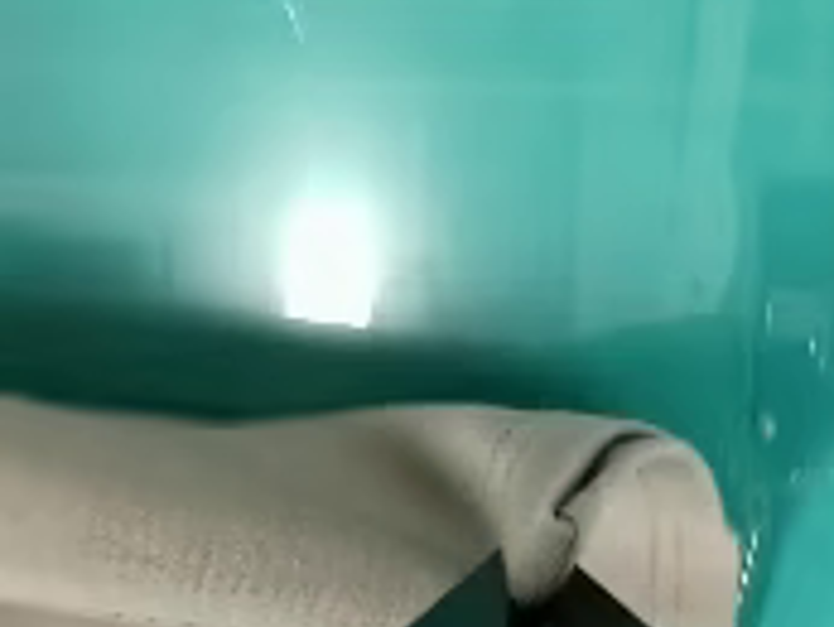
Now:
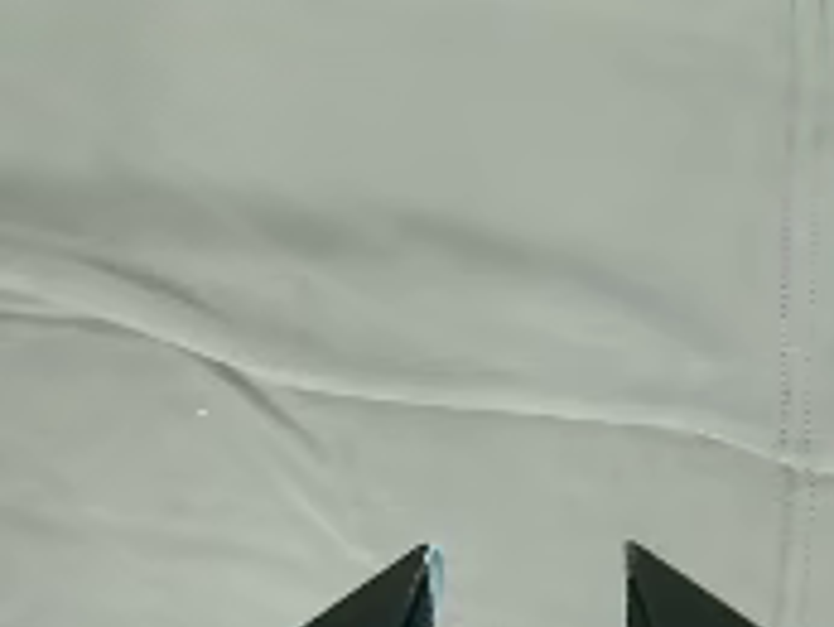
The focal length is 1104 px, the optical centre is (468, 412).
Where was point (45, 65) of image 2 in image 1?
out of view
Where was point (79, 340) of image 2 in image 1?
out of view
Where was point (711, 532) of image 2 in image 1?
out of view
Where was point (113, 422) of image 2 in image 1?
out of view
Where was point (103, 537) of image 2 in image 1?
out of view
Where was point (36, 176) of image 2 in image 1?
out of view
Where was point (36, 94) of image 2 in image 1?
out of view
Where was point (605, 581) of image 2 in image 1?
out of view
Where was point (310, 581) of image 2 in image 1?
out of view
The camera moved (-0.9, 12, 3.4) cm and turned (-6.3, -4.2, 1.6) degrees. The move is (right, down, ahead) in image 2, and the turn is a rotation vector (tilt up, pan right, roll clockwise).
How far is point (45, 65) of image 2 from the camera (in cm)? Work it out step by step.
In image 1: out of view, so can't triangulate
Depth ~ 33.9 cm
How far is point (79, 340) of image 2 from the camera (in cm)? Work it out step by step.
In image 1: out of view, so can't triangulate
Depth ~ 36.6 cm
